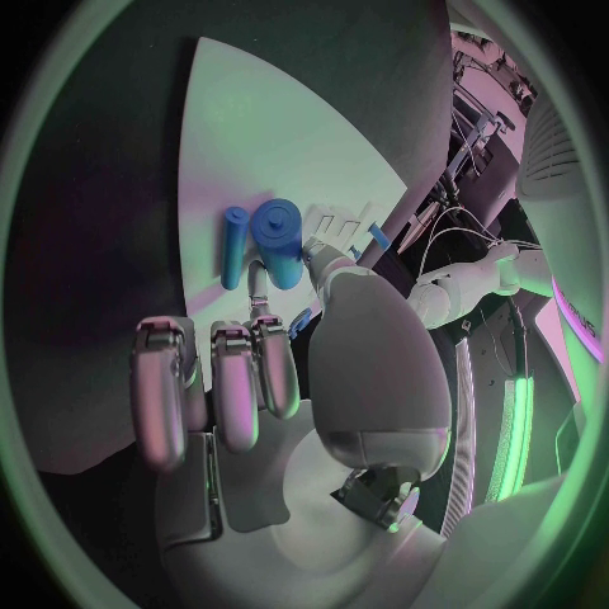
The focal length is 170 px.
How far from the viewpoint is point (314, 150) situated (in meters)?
0.099

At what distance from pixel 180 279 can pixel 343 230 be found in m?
0.153

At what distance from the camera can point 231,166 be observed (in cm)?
7.3

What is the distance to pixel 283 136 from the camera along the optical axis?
0.079 metres

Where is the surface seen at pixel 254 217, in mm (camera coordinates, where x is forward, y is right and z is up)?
(106, -31, 46)

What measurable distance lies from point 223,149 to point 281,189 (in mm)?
49

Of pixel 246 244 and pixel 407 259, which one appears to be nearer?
pixel 246 244

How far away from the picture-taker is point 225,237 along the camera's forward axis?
0.300ft

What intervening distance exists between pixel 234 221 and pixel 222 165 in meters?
0.025

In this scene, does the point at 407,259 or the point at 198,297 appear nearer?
the point at 198,297

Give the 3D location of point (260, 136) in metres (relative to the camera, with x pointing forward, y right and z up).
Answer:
(0.071, -0.021, 0.070)

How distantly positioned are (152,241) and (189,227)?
0.023 m

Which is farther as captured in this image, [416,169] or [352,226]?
[416,169]

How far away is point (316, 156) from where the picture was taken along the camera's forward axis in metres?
0.104

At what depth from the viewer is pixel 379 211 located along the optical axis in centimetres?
25.0

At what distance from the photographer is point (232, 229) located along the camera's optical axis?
0.285 feet

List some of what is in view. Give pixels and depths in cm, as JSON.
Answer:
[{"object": "fatter cylinder", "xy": [279, 242], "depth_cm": 10.7}]

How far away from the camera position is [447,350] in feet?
6.647
